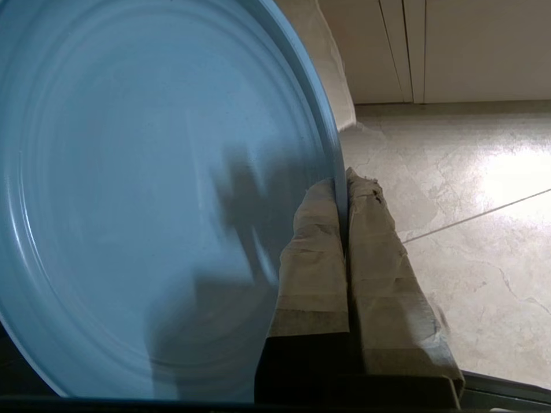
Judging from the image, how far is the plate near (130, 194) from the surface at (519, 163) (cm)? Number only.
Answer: 58.7
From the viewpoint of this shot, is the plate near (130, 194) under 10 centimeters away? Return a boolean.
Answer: false
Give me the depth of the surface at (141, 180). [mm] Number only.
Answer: 183
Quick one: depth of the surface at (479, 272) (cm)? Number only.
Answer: 58.9
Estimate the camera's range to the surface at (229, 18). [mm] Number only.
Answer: 141
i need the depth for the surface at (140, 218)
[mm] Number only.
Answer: 187
